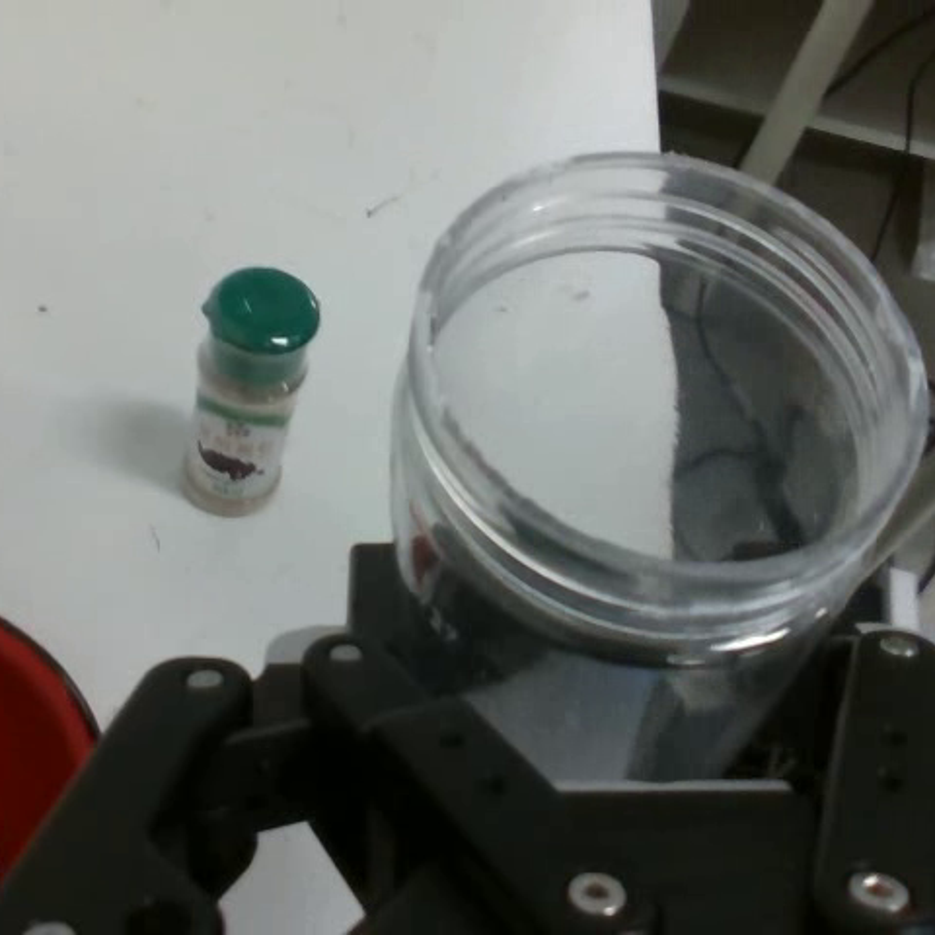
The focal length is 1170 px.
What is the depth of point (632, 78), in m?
0.660
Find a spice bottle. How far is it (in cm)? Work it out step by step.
Pixel: (263, 312)
Edge pixels: (200, 386), (295, 397)
Apparent size = √((295 - 200)² + (397 - 386)²) = 96 px
Actual size ≈ 3.2 cm
Distance = focal length · actual size / apparent size = 1170 · 3.2 / 96 = 39.0 cm
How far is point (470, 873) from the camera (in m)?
0.101
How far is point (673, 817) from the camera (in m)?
0.115
